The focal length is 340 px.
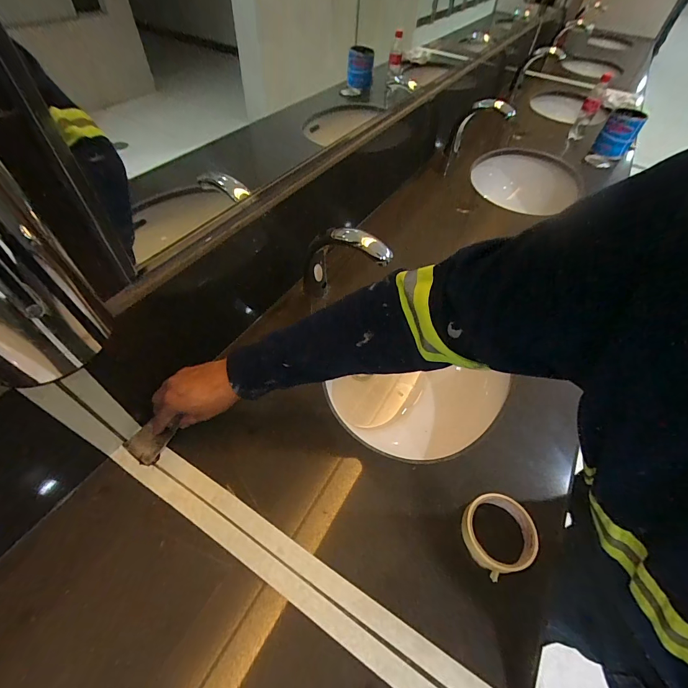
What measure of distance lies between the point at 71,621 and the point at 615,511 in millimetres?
563

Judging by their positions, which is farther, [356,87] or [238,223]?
[356,87]

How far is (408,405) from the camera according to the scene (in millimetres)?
727

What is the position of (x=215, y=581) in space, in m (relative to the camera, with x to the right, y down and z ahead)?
(-0.154, 0.285, 0.414)

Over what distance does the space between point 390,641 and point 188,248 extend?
0.54 meters

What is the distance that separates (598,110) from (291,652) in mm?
1787

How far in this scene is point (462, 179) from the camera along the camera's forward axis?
4.060 ft

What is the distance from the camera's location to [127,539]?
1.403 ft

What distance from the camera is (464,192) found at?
1.26m

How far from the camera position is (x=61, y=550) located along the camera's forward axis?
411 mm

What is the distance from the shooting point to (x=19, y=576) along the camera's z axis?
15.48 inches

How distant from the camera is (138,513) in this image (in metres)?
0.45

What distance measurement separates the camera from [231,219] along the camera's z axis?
0.50 m

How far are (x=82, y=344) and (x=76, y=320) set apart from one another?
0.083 ft

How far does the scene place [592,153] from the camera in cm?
120.3

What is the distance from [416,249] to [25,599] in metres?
1.33

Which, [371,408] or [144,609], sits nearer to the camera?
[144,609]

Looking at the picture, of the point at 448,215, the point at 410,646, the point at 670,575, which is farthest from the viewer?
the point at 448,215

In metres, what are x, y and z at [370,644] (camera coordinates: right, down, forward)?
(0.029, 0.335, 0.385)

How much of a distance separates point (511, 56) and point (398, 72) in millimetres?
529

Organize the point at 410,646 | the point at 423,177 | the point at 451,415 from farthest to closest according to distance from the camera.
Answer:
1. the point at 423,177
2. the point at 451,415
3. the point at 410,646

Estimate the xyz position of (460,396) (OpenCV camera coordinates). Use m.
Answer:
(0.238, 0.107, 0.704)

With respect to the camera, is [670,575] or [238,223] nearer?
[670,575]
